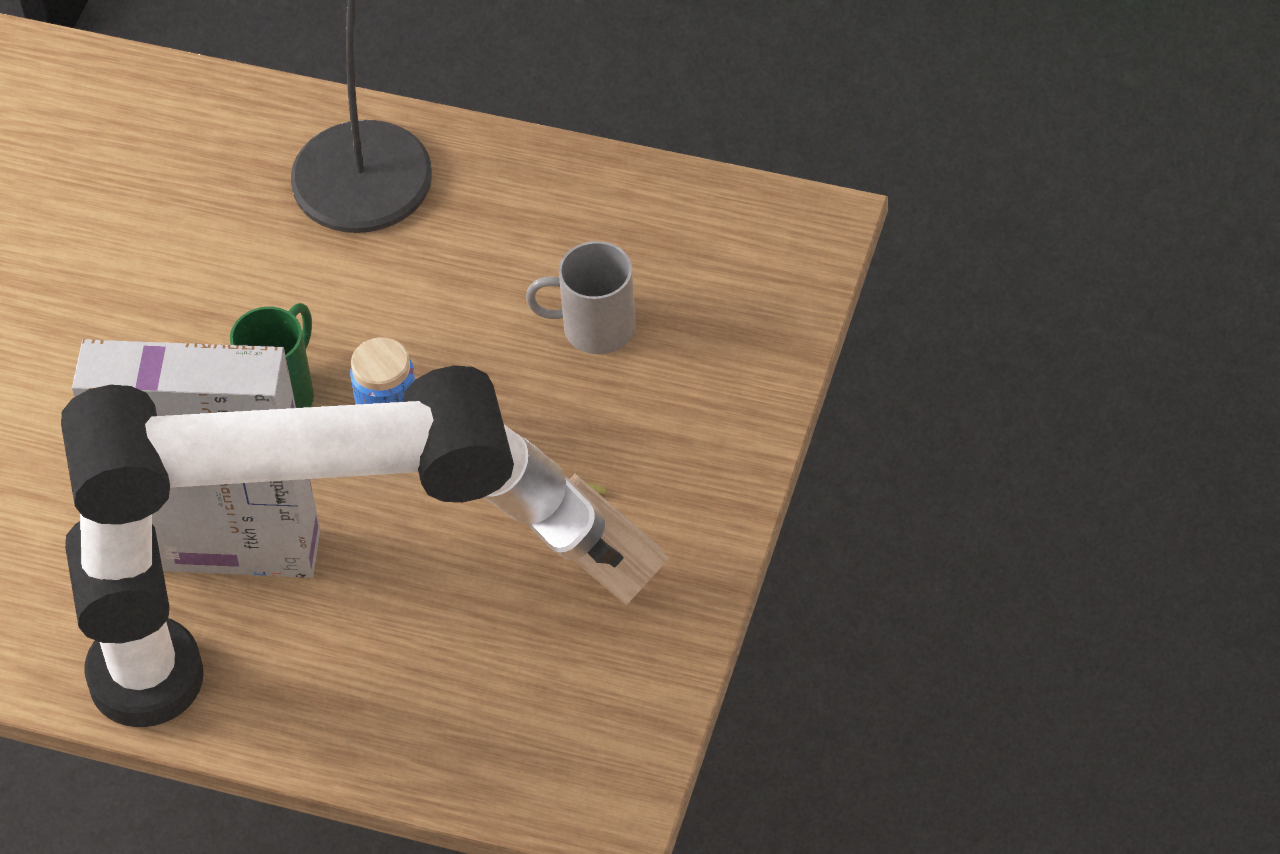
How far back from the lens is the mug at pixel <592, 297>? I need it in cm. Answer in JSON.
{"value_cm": 366}

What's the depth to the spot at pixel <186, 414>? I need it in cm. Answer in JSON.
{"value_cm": 337}

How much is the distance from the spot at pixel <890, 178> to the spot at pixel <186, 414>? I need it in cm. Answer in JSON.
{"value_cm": 180}

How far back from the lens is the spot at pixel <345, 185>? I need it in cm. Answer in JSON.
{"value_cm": 386}

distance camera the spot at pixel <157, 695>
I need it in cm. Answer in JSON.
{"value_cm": 347}

